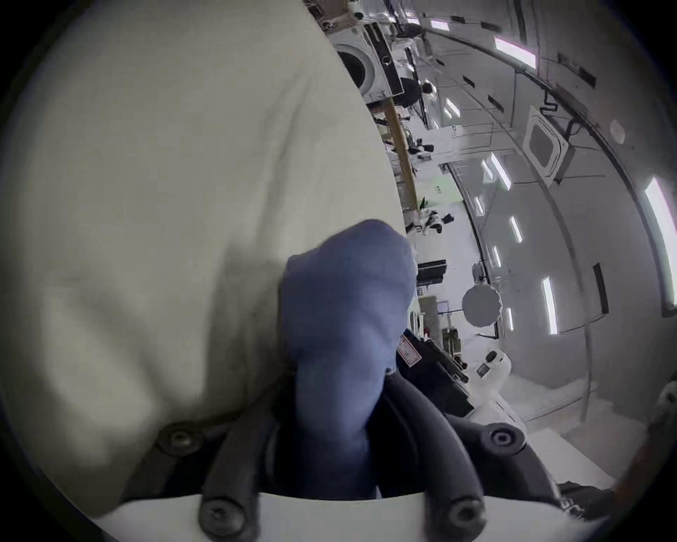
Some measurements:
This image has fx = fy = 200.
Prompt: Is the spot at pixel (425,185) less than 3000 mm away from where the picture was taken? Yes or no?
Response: No

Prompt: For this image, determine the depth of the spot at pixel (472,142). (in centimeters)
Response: 491.5 cm from the camera.

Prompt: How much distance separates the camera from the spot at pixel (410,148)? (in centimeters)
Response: Depth: 374.1 cm.

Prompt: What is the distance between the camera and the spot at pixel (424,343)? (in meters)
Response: It's roughly 0.204 m from the lens.

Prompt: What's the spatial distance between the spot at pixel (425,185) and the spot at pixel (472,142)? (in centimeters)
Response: Estimated: 289.5 cm.

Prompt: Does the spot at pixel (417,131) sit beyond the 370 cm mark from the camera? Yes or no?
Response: Yes

